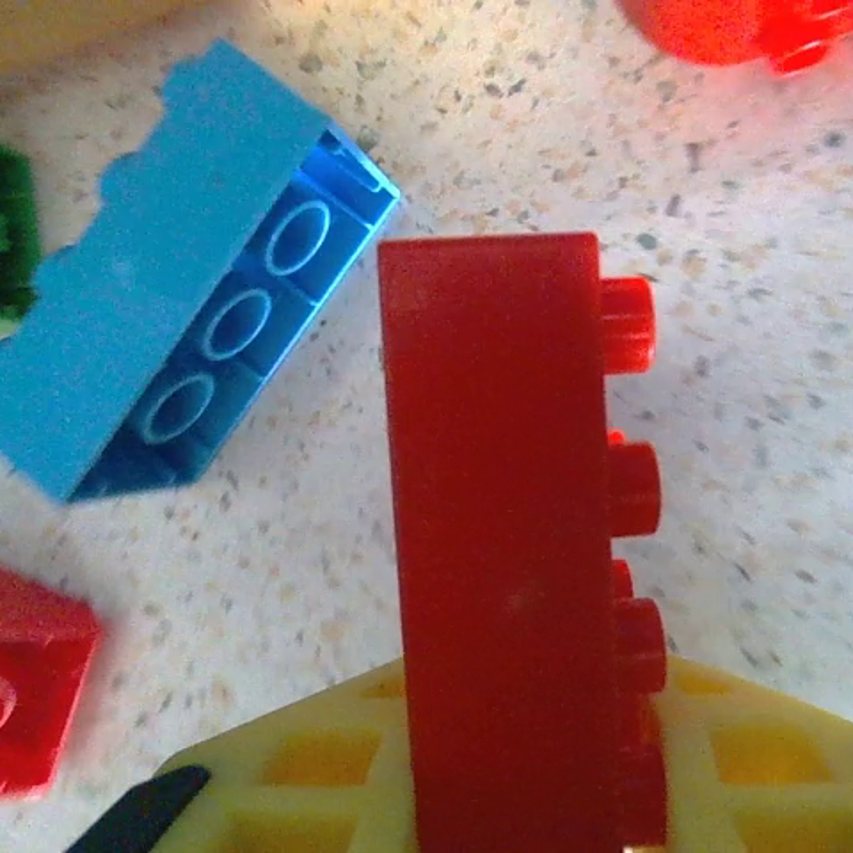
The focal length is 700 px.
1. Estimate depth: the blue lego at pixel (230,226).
about 89 mm
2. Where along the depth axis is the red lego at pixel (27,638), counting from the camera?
about 112 mm
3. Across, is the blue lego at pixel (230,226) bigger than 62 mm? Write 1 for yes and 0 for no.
0
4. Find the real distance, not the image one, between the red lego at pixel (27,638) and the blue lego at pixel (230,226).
about 77 mm
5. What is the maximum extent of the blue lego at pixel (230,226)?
about 62 mm
